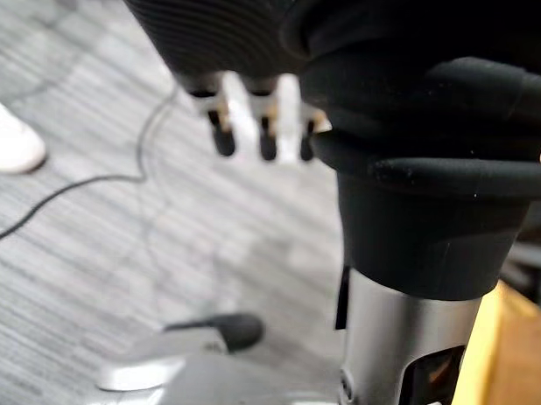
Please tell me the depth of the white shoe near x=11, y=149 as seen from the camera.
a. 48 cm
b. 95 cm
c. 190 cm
a
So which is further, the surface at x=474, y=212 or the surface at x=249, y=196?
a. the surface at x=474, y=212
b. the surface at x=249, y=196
b
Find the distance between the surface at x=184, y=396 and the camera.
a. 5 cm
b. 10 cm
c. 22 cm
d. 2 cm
c
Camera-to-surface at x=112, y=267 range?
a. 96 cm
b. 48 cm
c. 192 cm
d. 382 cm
b
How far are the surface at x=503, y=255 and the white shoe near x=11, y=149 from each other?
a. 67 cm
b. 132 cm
a
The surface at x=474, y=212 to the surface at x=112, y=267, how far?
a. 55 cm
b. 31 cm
a
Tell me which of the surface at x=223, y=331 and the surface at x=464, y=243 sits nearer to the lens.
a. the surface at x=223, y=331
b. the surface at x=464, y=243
b
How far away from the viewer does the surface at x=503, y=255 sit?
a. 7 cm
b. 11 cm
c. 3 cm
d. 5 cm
a
